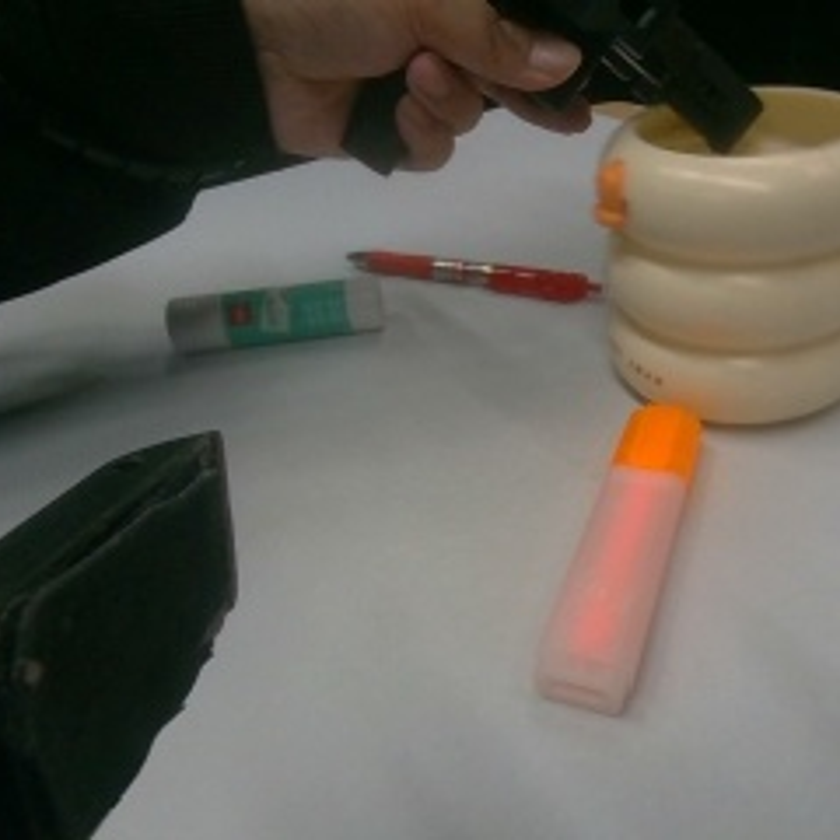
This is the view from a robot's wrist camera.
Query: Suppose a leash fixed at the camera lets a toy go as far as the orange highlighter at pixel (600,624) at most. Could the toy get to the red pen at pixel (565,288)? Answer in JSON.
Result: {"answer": "no"}
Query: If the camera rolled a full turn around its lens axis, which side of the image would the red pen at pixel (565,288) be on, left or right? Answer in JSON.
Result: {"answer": "right"}
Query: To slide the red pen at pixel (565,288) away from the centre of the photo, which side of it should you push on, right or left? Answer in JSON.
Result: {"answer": "left"}
